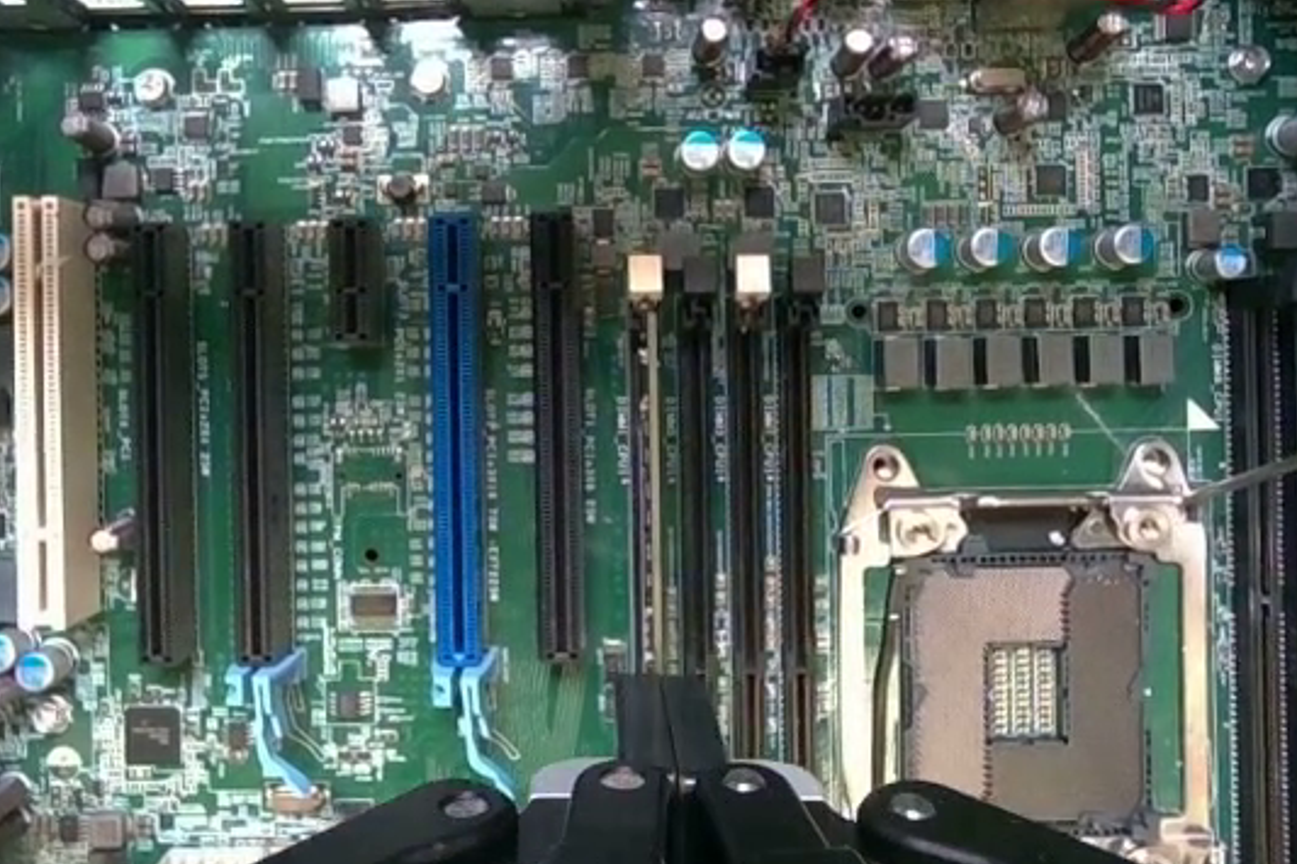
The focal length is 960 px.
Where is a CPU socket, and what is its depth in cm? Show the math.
Pixel: (1023, 668)
Edge pixels: (840, 665), (1207, 660)
Span in the image = sqrt((1207 - 840)^2 + (665 - 660)^2) = 367 px
True span: about 7.7 cm
Depth = focal length * true span / span in the image = 960 * 7.7 / 367 = 20.1 cm
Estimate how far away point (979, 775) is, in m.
0.197
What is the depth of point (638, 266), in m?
0.182
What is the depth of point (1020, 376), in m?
0.194
